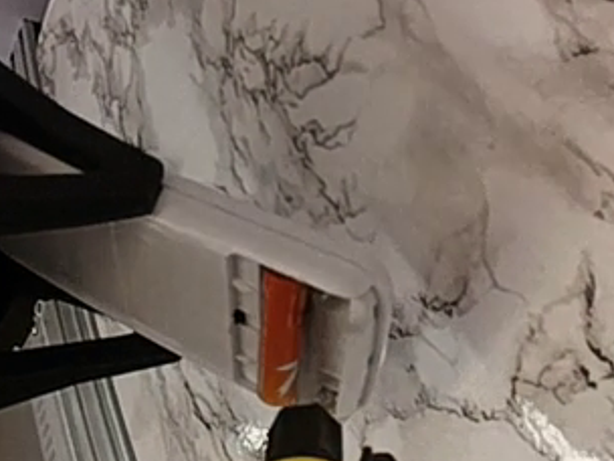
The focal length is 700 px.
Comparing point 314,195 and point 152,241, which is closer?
point 152,241

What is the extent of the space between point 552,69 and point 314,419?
119 mm

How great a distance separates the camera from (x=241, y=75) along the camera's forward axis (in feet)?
1.006

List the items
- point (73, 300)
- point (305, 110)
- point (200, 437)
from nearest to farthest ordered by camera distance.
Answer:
point (73, 300) → point (305, 110) → point (200, 437)

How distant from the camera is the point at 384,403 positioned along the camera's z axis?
0.722ft

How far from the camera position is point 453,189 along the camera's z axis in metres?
0.206

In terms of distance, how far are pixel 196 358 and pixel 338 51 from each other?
0.131 m

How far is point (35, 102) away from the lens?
0.166 meters

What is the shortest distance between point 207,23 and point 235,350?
21.7 cm

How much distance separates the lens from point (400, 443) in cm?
21.2

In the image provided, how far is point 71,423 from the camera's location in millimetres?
432

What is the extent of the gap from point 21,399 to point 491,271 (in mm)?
143

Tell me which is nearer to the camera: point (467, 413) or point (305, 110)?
point (467, 413)

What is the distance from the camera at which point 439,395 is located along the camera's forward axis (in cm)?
20.3

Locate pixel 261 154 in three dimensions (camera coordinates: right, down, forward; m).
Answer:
(-0.019, -0.031, 0.287)

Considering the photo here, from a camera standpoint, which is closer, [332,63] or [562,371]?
[562,371]

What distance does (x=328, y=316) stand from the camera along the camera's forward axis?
151mm

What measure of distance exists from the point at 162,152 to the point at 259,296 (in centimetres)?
22.4

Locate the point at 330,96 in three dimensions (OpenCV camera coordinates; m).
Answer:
(0.009, -0.050, 0.256)

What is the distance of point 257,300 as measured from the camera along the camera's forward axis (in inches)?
6.16

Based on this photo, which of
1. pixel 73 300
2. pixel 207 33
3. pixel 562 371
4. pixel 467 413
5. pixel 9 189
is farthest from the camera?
pixel 207 33

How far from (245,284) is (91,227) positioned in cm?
4.5

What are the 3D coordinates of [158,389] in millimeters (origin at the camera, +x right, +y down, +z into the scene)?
(-73, 80, 339)
